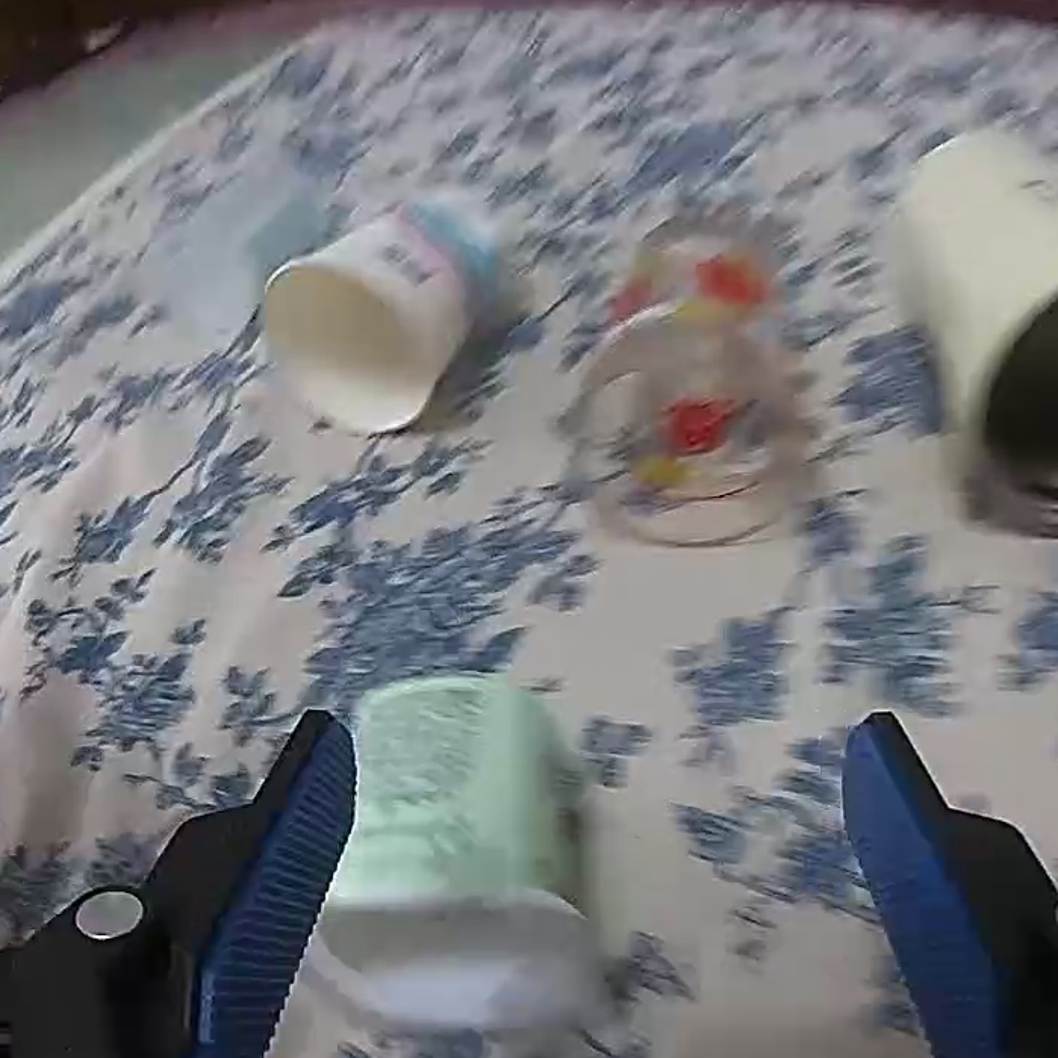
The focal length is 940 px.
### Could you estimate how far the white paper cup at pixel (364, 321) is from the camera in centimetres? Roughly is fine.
It's roughly 31 centimetres from the lens.

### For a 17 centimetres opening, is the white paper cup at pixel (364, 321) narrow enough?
yes

